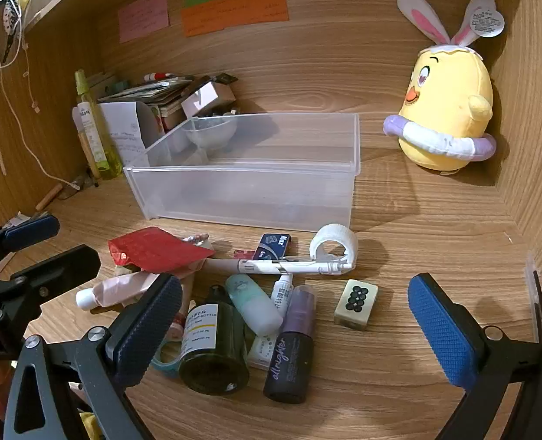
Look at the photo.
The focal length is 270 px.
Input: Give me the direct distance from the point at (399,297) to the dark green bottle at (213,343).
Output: 145 millimetres
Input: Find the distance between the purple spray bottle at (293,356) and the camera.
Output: 147 millimetres
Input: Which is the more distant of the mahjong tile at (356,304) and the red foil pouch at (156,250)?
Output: The red foil pouch
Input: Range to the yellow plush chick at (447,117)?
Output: 240 millimetres
